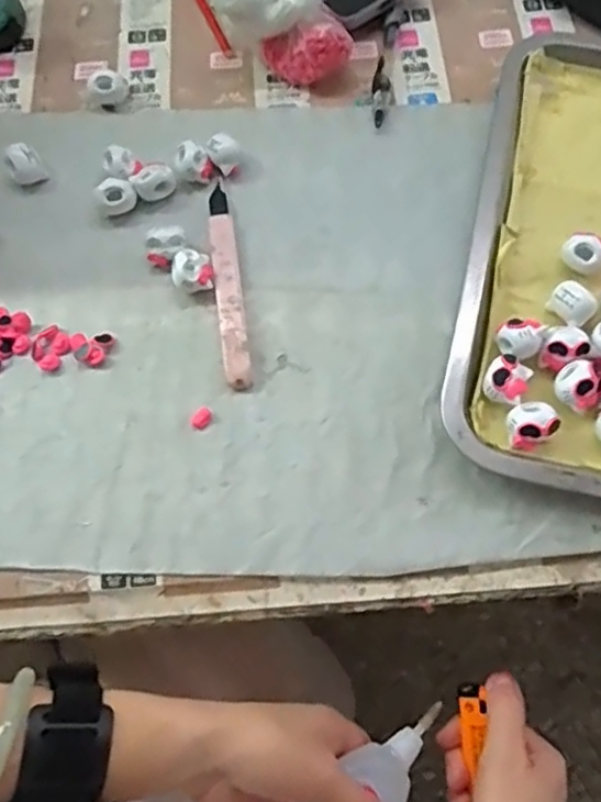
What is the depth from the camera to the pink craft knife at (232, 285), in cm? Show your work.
Edge pixels: (216, 182), (240, 391)
Actual size parallel to the image plane ≈ 12.4 cm
Size in the image = √((240 - 216)² + (391 - 182)²) = 210 px
Focal length ≈ 690 px
Depth = focal length · actual size / size in the image = 690 · 12.4 / 210 = 40.7 cm
